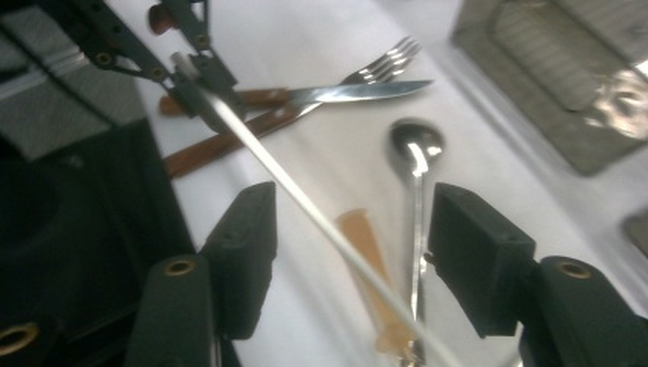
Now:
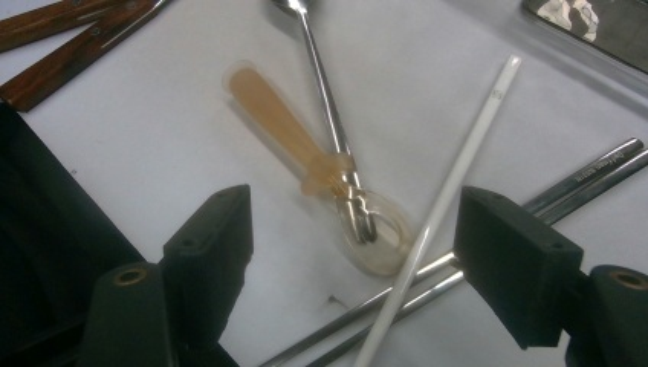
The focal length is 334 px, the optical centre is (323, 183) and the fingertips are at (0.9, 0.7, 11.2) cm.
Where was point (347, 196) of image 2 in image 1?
[410, 360]
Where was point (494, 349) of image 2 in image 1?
out of view
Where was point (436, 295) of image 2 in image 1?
out of view
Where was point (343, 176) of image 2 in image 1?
[410, 347]
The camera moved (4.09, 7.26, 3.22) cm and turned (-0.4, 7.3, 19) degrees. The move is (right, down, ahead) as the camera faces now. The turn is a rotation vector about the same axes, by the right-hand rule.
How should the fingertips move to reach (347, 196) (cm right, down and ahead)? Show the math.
Match in image 1: (410, 360)
Lens distortion: small
Without the rotation = (410, 360) rotated by (0.4, -7.3, -19) degrees = (416, 321)
Parallax in y = 321 − 196 = 125 px
Pixels from centre = 321 − 183 = 138 px
Depth = (focal length × move down − pixels from centre × move ahead) ÷ parallax = (334 × 7.26 − 138 × 3.22) ÷ 125 = (2424.84 − 444.36) ÷ 125 = 1980.48 ÷ 125 = 15.8 cm
Right of the camera = (x − centre x) × depth ÷ focal length = (347 − 323) × 15.8 ÷ 334 = 1.1 cm
Down from the camera = (y − centre y) × depth ÷ focal length = (196 − 183) × 15.8 ÷ 334 = 0.6 cm
From the fingertips = (right, down, depth) − fingertips = (1.1, 0.6, 15.8) − (0.9, 0.7, 11.2) = (0.2, -0.1, 4.6) cm
Is that point where the fingertips would close? no
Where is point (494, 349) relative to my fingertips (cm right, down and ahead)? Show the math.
Match in image 1: out of view, so can't triangulate
Estimated depth ≈ 13.4 cm
Right of the camera = (x − centre x) × depth ÷ focal length = (494 − 323) × 13.4 ÷ 334 = 6.9 cm
Down from the camera = (y − centre y) × depth ÷ focal length = (349 − 183) × 13.4 ÷ 334 = 6.7 cm
From the fingertips = (right, down, depth) − fingertips = (6.9, 6.7, 13.4) − (0.9, 0.7, 11.2) = (6.0, 6.0, 2.2) cm
Is that point where the fingertips would close? no
